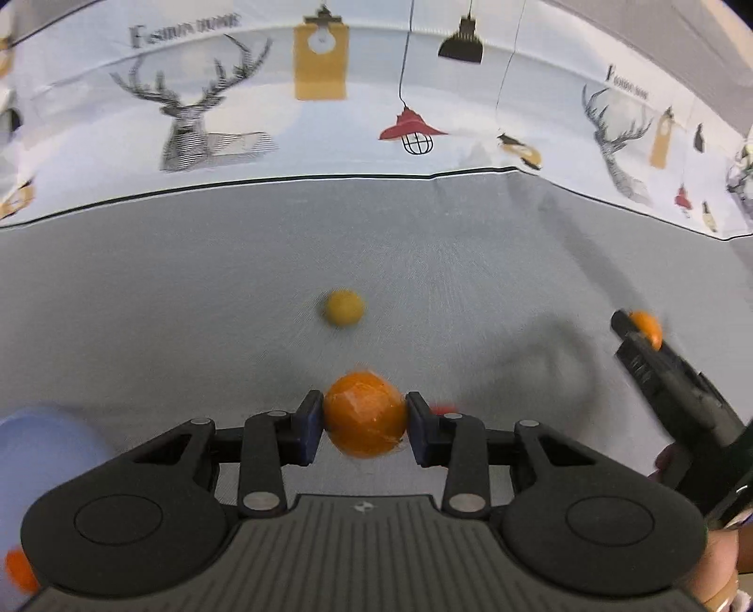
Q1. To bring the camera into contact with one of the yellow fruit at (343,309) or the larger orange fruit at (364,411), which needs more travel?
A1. The yellow fruit.

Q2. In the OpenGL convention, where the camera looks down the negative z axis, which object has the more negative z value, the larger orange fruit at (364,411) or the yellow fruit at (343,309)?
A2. The yellow fruit.

